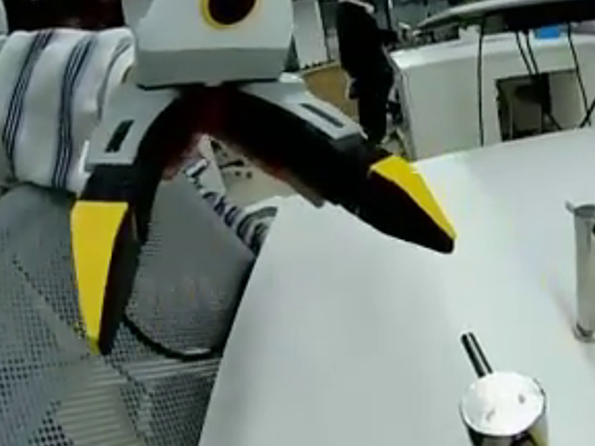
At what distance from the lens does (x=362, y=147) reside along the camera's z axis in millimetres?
194

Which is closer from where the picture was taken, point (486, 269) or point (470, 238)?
point (486, 269)

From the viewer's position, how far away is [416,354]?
19.9 cm

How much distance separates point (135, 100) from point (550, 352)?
0.219 meters

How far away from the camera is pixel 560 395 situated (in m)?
0.140

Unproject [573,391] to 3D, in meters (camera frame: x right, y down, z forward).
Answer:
(0.106, 0.068, 0.139)

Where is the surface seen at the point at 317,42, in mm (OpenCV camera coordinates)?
(103, -2339, 5446)

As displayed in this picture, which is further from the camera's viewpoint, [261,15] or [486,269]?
[486,269]

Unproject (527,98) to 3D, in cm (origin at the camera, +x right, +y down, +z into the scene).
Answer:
(119.0, -71.4, 207.2)

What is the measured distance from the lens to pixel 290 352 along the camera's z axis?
240mm

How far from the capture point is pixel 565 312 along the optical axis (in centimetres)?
18.1

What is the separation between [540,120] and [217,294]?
233.7 cm

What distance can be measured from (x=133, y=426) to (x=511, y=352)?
0.212 metres

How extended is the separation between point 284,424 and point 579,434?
129 millimetres

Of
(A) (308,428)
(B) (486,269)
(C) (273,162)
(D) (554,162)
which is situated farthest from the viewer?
(D) (554,162)

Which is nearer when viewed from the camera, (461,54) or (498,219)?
(498,219)

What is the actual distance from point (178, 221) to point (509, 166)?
0.989 ft

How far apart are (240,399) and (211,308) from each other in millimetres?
110

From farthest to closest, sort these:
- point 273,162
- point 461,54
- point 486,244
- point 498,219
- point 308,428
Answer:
point 461,54, point 498,219, point 486,244, point 273,162, point 308,428

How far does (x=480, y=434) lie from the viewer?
0.081 meters

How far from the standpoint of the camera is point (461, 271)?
9.80 inches

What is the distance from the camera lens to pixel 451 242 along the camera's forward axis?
17.3cm

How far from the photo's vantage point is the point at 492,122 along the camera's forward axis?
5.874ft
